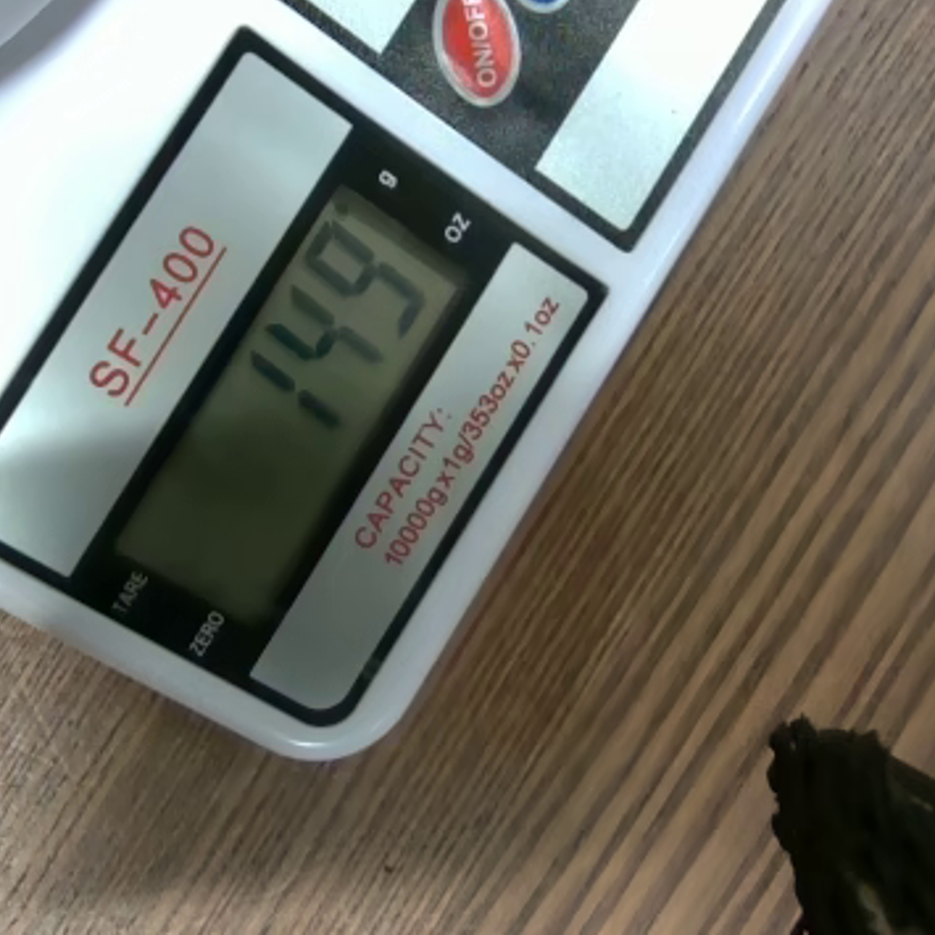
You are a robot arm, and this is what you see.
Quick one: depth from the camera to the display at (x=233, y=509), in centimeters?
10.4cm
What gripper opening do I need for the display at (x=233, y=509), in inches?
0.8in
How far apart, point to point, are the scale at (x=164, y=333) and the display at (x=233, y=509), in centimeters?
2.2cm
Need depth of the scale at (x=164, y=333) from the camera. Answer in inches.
4.0in
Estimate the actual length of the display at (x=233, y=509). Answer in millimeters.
51mm
